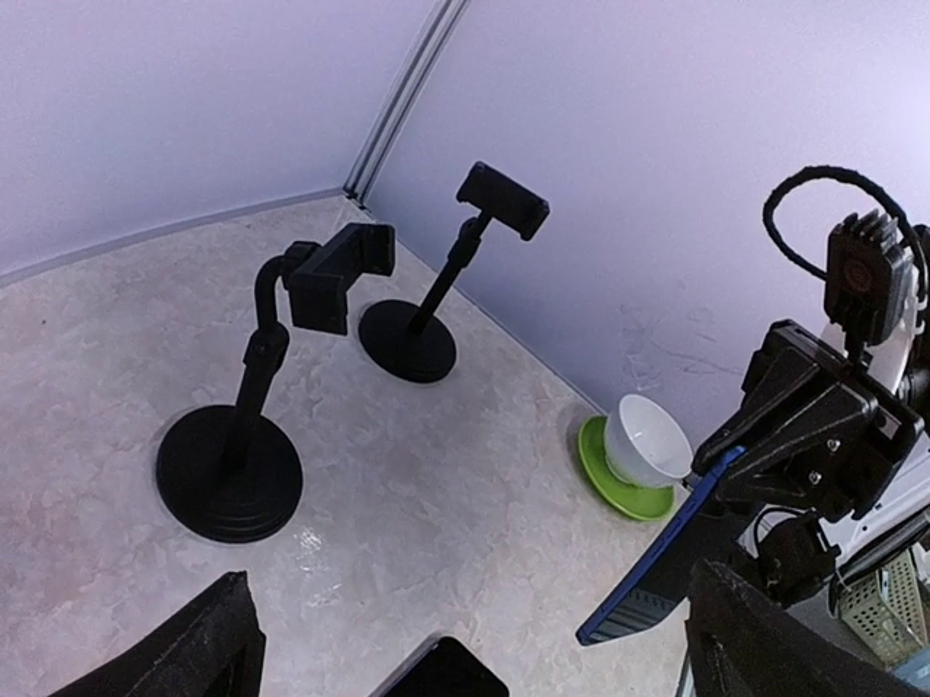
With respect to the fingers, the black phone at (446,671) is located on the left.
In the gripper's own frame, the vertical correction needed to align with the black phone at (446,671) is 25.1cm down.
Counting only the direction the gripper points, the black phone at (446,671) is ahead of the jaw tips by 11.7cm.
